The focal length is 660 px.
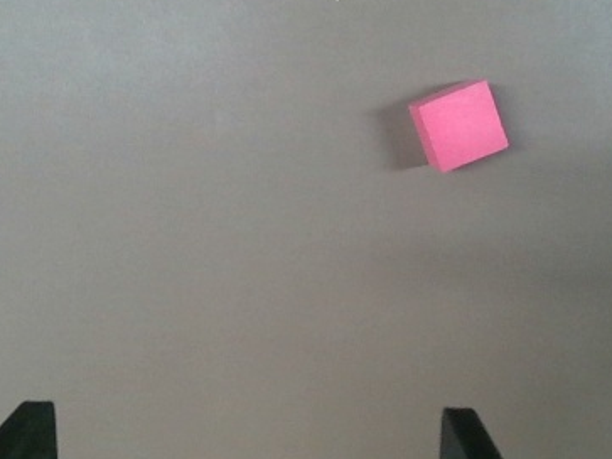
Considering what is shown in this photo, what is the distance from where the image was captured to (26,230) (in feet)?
2.046

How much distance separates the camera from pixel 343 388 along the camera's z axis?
2.145 feet

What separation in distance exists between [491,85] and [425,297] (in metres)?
0.207

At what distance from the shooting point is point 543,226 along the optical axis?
61.5 centimetres

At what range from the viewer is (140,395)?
2.163 ft

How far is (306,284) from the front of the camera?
24.84 inches

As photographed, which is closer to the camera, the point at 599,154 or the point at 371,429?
the point at 599,154

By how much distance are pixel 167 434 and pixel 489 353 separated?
33.1 centimetres

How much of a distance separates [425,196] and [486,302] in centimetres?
12.0

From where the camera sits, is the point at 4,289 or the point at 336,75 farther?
the point at 4,289

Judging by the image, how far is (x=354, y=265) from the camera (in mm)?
626

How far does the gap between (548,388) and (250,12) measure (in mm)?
458

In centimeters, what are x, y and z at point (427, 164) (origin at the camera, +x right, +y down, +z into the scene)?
(11.2, -6.0, 60.4)

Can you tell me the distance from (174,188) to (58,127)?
0.402 feet

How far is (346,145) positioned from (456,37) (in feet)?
0.449

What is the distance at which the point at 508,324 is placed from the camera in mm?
637

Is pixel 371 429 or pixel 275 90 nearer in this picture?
pixel 275 90

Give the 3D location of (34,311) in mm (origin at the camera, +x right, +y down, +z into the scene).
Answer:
(-268, 80, 642)

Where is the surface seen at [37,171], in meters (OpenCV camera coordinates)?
(-0.255, -0.055, 0.611)

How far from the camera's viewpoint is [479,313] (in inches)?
24.98

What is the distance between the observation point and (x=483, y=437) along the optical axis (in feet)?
0.446
